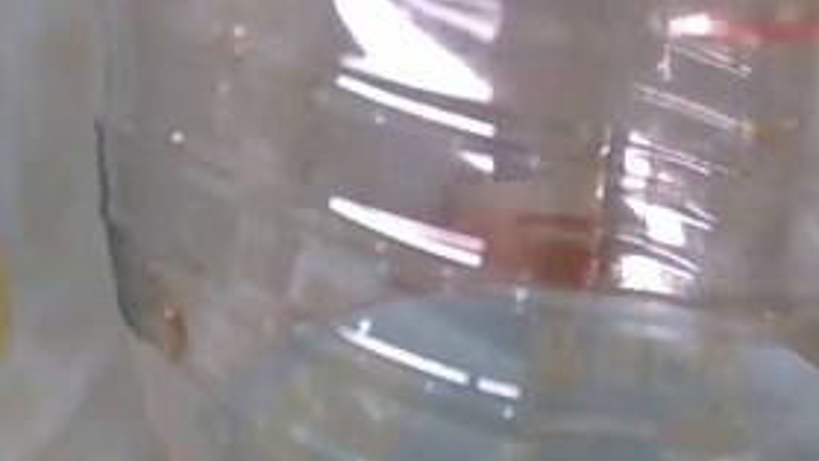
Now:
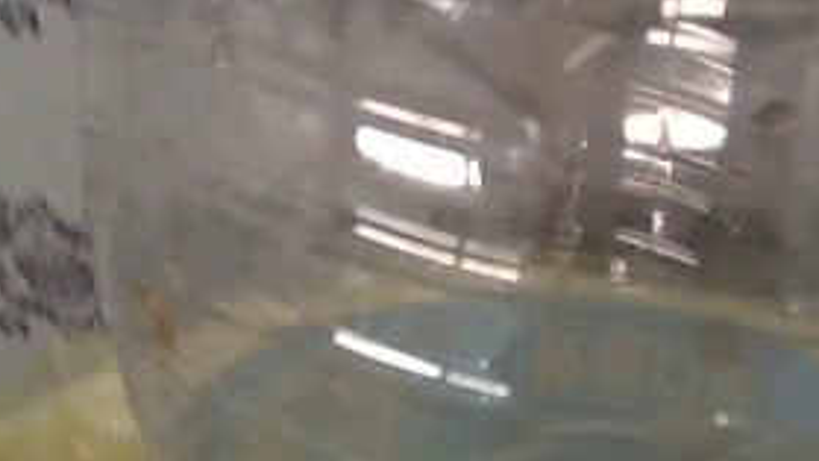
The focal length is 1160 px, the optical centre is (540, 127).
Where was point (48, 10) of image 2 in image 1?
out of view
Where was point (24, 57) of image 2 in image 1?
out of view
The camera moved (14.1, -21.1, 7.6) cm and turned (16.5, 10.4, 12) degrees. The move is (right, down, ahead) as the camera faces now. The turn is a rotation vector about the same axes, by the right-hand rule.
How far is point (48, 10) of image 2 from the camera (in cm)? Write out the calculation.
In image 1: out of view, so can't triangulate
Estimated depth ≈ 33.9 cm
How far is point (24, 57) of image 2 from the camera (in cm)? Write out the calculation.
In image 1: out of view, so can't triangulate
Estimated depth ≈ 35.1 cm
